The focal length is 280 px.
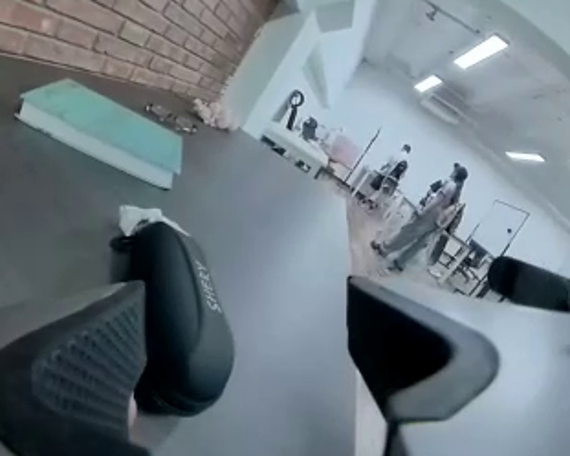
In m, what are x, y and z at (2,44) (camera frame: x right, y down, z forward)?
(-0.556, -0.320, 0.295)

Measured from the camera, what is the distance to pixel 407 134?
200.22 inches

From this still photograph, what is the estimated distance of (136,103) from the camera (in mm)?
583

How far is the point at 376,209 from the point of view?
5355 millimetres

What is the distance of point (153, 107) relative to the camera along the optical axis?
0.588m

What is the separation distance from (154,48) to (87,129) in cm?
60.0

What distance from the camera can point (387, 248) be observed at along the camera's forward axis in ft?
12.376

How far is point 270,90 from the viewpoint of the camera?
1.375 metres

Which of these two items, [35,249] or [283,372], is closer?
[35,249]

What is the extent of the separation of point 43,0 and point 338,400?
80.9 centimetres

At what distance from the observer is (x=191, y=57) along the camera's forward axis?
887 mm

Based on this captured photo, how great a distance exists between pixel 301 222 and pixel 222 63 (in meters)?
0.956

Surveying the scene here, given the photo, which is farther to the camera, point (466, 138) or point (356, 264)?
point (466, 138)

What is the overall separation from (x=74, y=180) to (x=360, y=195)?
5.387 metres

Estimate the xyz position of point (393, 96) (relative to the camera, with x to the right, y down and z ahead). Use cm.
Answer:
(219.5, -246.7, 486.3)

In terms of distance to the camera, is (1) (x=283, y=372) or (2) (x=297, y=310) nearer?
(1) (x=283, y=372)

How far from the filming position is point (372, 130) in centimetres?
510.5

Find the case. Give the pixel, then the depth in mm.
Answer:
(184, 308), 182 mm
